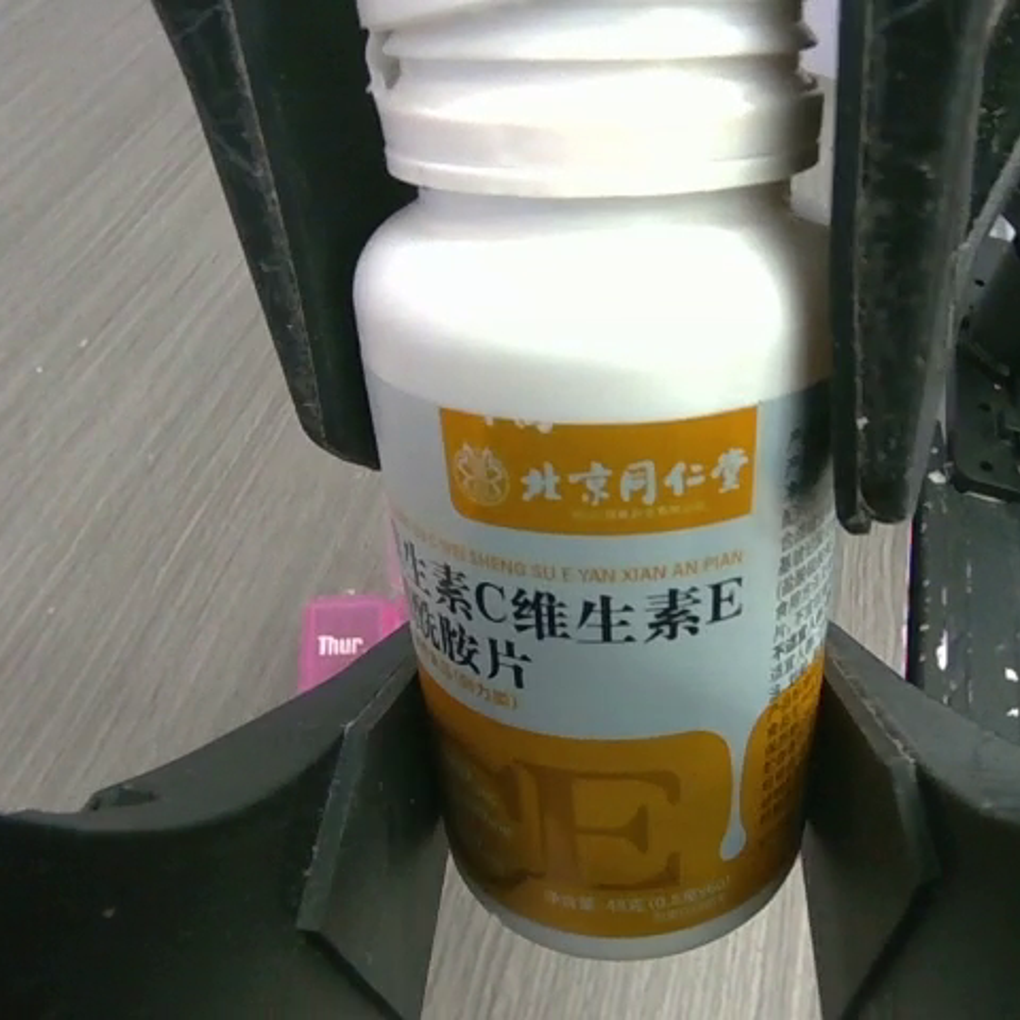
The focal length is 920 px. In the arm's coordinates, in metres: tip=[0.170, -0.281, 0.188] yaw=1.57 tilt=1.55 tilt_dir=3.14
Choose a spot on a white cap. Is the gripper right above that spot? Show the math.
White cap: pixel (547, 96)
Where the gripper would land: (558, 925)
Gap right in the picture: about -0.015 m
Gap up in the picture: about -0.013 m, after correcting for the viewing angle (in raw pixels, the point is above the landing spot)
Picture right, in the arm's axes = (cos(yaw), sin(yaw)) = (cos(1.57), sin(1.57)) = (0.001, 1.000)
Picture up, in the arm's axes = (-sin(yaw), cos(yaw)) = (-1.000, 0.001)
Move = gap right * picture right + gap up * picture up = -0.015 * (0.001, 1.000) + (-0.013) * (-1.000, 0.001) = (0.013, -0.015) m
Target = tip + move = (0.170, -0.281) + (0.013, -0.015) = (0.183, -0.296) m
Length of the move = sqrt(0.013^2 + (-0.015)^2) = 0.01985 m
Lined up (within 0.02 m)? 0.01985 < 0.02, so yes
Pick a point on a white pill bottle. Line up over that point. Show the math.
White pill bottle: pixel (589, 285)
Where the gripper would land: (558, 925)
Gap right in the picture: about -0.011 m, after correcting for the viewing angle (in raw pixels, the point is right of the landing spot)
Gap up in the picture: about -0.021 m, after correcting for the viewing angle (in raw pixels, the point is above the landing spot)
Picture right, in the arm's axes = (cos(yaw), sin(yaw)) = (cos(1.57), sin(1.57)) = (0.001, 1.000)
Picture up, in the arm's axes = (-sin(yaw), cos(yaw)) = (-1.000, 0.001)
Move = gap right * picture right + gap up * picture up = -0.011 * (0.001, 1.000) + (-0.021) * (-1.000, 0.001) = (0.021, -0.011) m
Target = tip + move = (0.170, -0.281) + (0.021, -0.011) = (0.191, -0.292) m
Length of the move = sqrt(0.021^2 + (-0.011)^2) = 0.024 m
Already lined up (within 0.02 m)? 0.024 >= 0.02, so no
